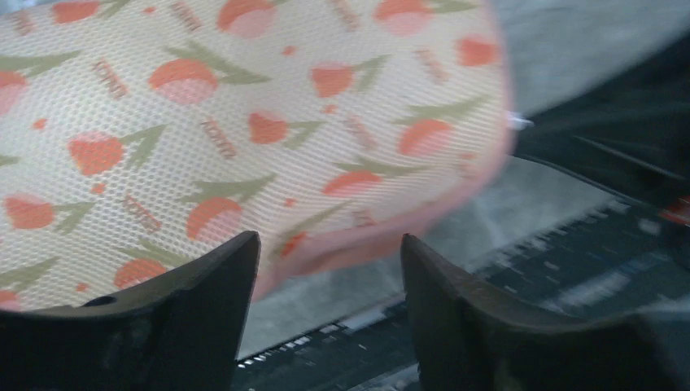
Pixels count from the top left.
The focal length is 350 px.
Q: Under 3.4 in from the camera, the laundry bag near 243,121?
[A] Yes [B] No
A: B
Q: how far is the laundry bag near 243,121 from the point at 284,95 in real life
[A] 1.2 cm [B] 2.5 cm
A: B
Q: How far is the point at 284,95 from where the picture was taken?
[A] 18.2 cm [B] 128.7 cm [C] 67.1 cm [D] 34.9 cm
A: A
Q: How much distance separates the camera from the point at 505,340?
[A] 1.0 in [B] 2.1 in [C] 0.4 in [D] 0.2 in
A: B
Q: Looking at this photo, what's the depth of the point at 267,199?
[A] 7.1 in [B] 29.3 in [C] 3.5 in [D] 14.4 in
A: A
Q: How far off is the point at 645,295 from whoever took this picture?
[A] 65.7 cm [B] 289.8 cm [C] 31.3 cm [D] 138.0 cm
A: C
